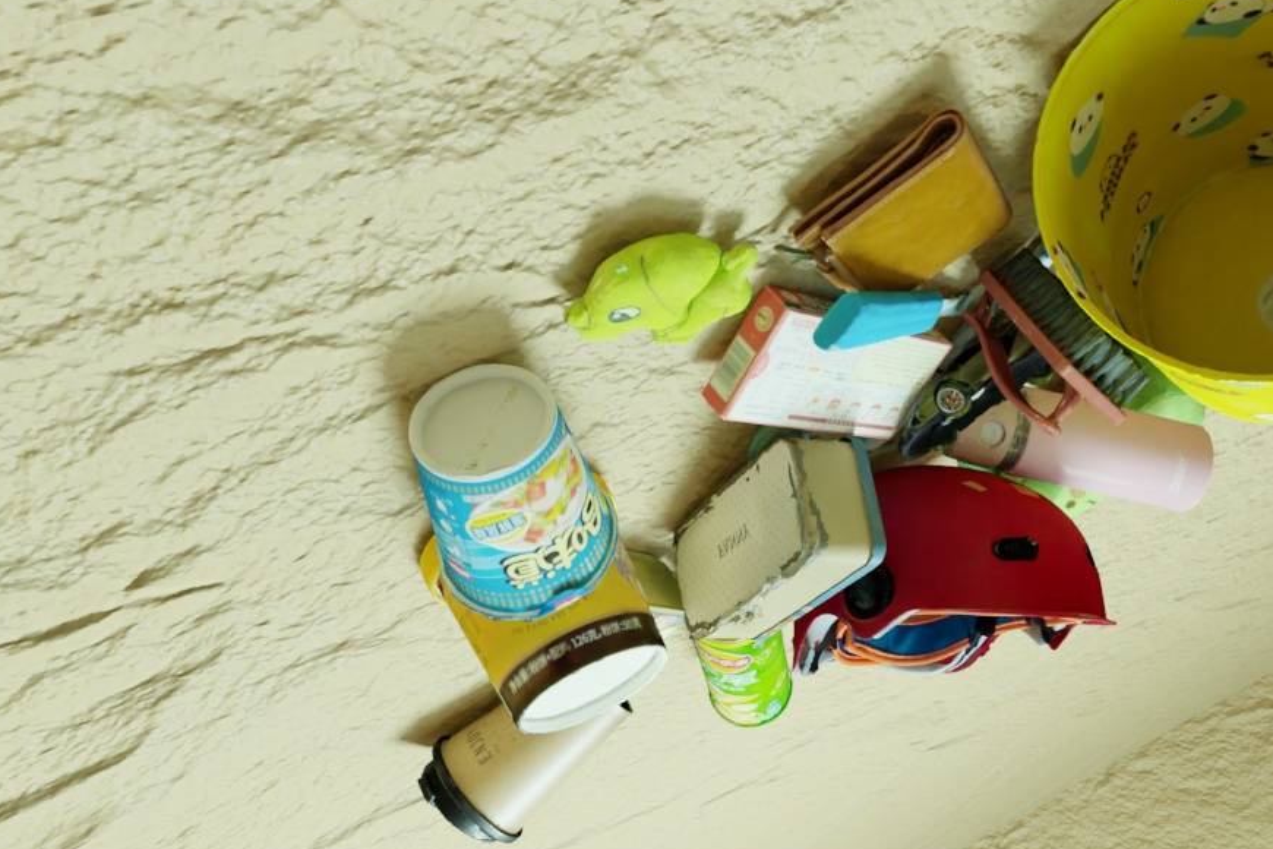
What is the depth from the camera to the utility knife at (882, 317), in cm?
78.3
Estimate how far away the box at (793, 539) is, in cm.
85.3
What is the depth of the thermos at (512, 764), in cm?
97.7
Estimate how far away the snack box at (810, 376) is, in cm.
79.9
